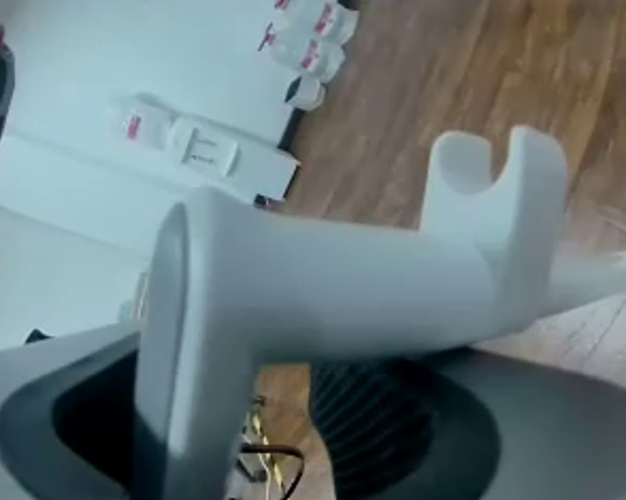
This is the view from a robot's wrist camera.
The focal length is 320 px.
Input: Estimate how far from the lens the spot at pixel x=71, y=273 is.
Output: Close to 216.8 centimetres.
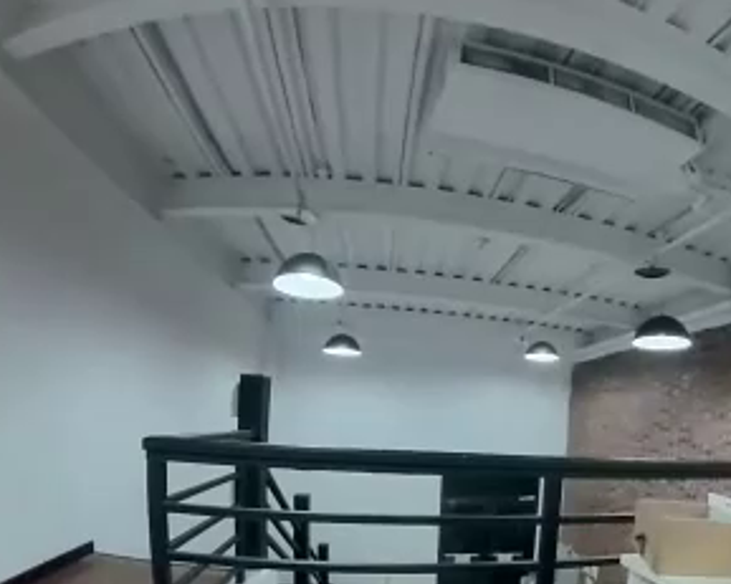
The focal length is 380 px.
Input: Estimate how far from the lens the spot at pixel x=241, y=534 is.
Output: Close to 179.8 centimetres.
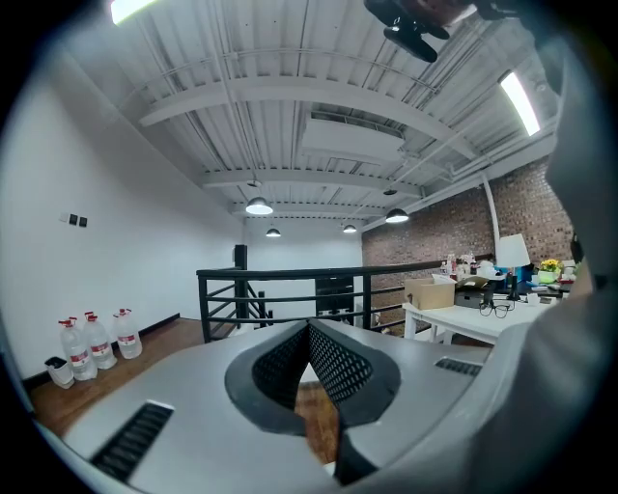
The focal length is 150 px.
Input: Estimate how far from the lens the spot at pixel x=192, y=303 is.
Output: Close to 237.5 centimetres.
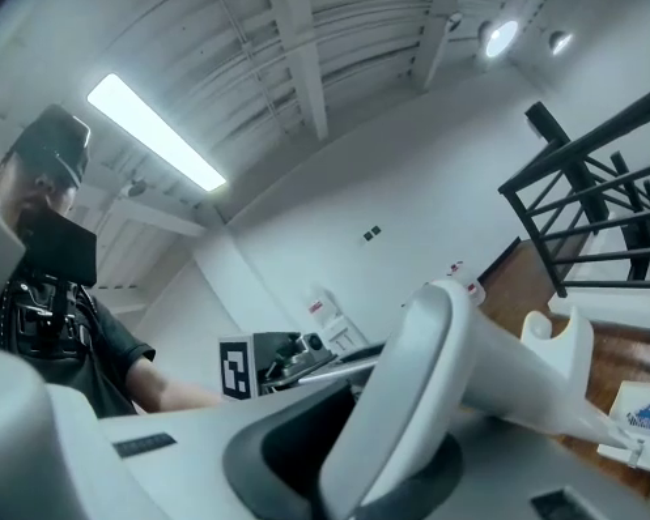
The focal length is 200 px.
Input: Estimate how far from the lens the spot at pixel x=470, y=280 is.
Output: Close to 178.2 centimetres.
